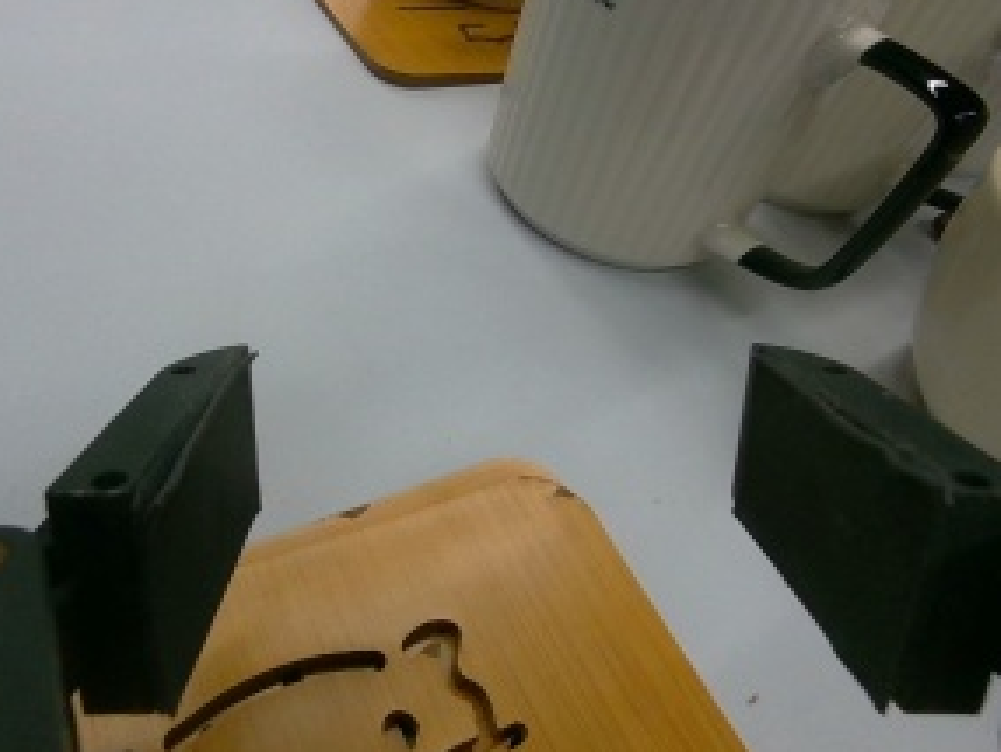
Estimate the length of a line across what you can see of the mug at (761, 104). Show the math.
Actual span ≈ 11.6 cm
Edges: (502, 104), (981, 104)
Apparent span = 981 - 502 = 479 px
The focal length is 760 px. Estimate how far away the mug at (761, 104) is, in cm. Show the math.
Depth = focal length · actual span / apparent span = 760 · 11.6 / 479 = 18.4 cm
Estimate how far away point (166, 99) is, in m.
0.24
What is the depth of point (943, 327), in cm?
18.6
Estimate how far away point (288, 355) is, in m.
0.18
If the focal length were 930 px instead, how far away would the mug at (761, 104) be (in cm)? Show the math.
Depth = focal length · actual span / apparent span = 930 · 11.6 / 479 = 22.5 cm
